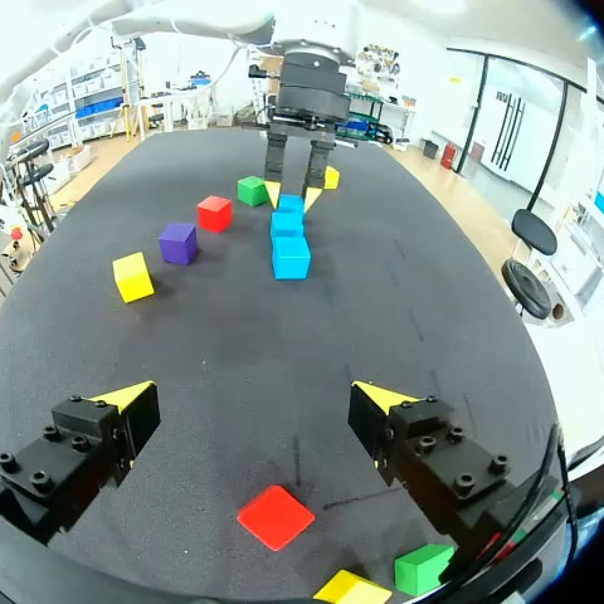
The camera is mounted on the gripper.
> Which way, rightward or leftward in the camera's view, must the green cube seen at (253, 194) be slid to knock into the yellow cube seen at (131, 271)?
leftward
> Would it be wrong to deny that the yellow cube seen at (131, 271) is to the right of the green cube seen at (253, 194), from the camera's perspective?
no
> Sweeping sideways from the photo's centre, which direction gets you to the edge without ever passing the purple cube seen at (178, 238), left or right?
right
